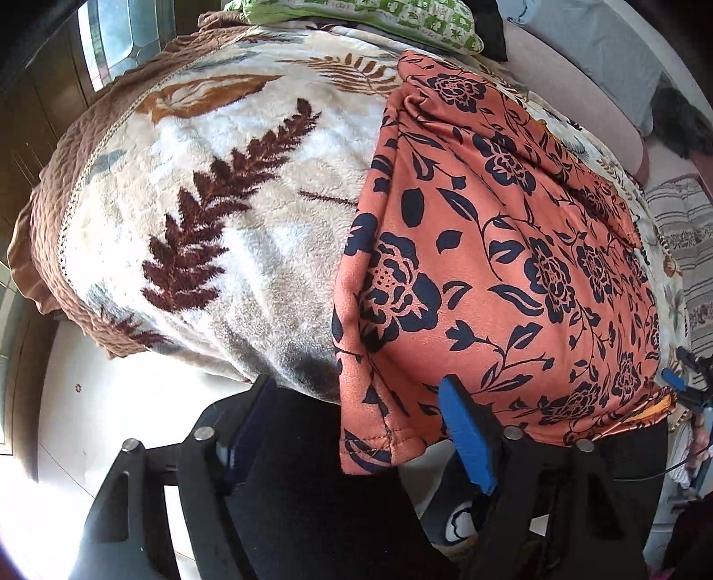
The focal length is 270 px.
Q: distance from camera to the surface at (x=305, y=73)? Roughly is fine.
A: 201 mm
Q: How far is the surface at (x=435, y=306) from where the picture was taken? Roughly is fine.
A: 159 mm
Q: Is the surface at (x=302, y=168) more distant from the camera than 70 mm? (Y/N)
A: Y
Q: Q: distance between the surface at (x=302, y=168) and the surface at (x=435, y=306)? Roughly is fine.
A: 128 mm
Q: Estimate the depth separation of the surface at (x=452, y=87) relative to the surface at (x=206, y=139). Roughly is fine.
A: 59 mm
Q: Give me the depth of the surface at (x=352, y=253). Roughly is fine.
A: 152 mm
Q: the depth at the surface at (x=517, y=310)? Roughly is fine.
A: 160 mm
